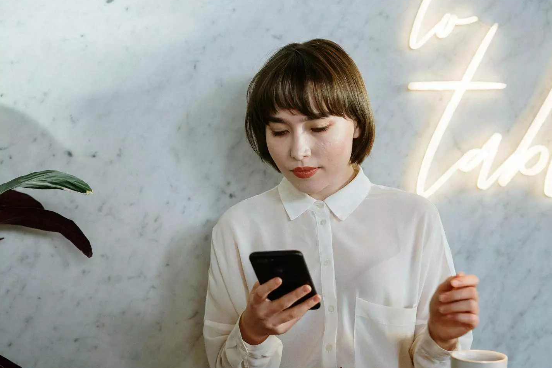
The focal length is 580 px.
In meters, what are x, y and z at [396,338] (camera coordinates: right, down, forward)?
(0.28, 0.36, 1.35)

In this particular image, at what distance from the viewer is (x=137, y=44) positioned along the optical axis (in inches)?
60.3

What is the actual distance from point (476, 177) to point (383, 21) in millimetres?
491

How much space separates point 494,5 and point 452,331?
0.94 m

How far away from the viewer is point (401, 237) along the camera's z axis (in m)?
1.40

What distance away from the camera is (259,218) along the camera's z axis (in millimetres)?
1451

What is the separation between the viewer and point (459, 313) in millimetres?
1110

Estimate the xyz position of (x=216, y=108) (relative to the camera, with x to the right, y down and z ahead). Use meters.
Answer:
(-0.16, -0.20, 1.57)

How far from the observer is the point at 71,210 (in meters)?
1.51

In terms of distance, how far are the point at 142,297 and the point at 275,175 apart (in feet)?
1.61

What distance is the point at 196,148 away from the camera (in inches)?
61.7

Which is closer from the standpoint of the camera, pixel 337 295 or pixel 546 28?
pixel 337 295

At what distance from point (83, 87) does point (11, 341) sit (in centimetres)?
69

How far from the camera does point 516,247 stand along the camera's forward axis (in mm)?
1636

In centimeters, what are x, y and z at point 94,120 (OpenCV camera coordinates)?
(-48, -17, 152)

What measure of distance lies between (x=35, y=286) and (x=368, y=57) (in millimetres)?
1076

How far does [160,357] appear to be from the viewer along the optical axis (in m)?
1.55

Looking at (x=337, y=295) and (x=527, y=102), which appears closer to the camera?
(x=337, y=295)

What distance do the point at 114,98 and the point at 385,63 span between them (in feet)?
2.41

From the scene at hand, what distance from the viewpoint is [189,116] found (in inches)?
61.4
